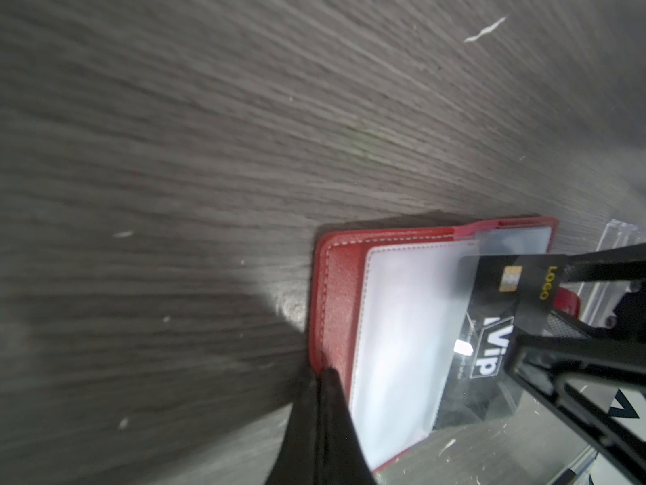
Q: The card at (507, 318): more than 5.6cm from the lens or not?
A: yes
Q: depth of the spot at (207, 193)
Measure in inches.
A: 2.4in
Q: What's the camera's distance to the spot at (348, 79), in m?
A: 0.070m
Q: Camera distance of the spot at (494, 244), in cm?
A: 12.4cm
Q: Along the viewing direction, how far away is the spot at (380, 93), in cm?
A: 7.7cm
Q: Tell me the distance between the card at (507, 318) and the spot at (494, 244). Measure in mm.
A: 32mm
